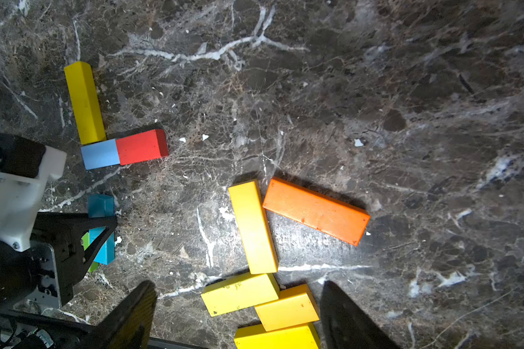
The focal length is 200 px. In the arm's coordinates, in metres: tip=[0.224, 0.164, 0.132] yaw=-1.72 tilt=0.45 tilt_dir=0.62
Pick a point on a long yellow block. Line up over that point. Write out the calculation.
Long yellow block: pixel (84, 102)
Going straight down, the gripper lands at: (272, 211)
Error right in the image ≈ -0.229 m
Error up in the image ≈ 0.105 m
Image right, in the arm's axes = (cos(yaw), sin(yaw)) = (cos(-1.72), sin(-1.72)) = (-0.149, -0.989)
Image up, in the arm's axes = (-sin(yaw), cos(yaw)) = (0.989, -0.149)
Move = error right × image right + error up × image up = -0.229 × (-0.149, -0.989) + 0.105 × (0.989, -0.149) = (0.138, 0.211) m
Goal = tip + move = (0.224, 0.164) + (0.138, 0.211) = (0.362, 0.375) m
Length of the move = √(0.138² + 0.211²) = 0.252 m
Lined up before the move (within 0.02 m)? 0.252 ≥ 0.02, so no
